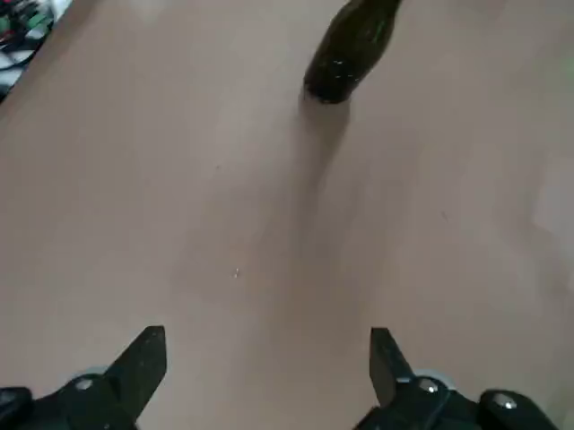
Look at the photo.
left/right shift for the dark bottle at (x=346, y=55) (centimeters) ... right by 8.1
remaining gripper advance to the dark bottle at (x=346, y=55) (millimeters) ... 348
